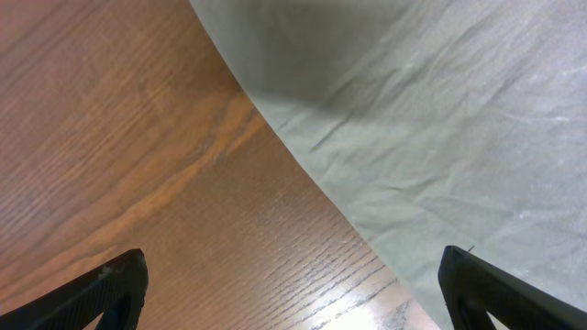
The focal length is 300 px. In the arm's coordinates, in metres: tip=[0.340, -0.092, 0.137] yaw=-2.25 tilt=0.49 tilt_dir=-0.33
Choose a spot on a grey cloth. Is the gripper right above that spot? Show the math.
Grey cloth: at (418, 94)
Where the gripper would land: (324, 212)
Offset right in the picture: about 0.068 m
Offset up in the picture: about 0.087 m
Picture right, in the arm's axes = (cos(yaw), sin(yaw)) = (cos(-2.25), sin(-2.25)) = (-0.628, -0.778)
Picture up, in the arm's axes = (-sin(yaw), cos(yaw)) = (0.778, -0.628)
Move = offset right * picture right + offset up * picture up = 0.068 * (-0.628, -0.778) + 0.087 * (0.778, -0.628) = (0.025, -0.108) m
Goal = tip + move = (0.340, -0.092) + (0.025, -0.108) = (0.365, -0.200) m
Distance to move = sqrt(0.025^2 + (-0.108)^2) = 0.111 m
Lined up (within 0.02 m)? 0.111 >= 0.02, so no
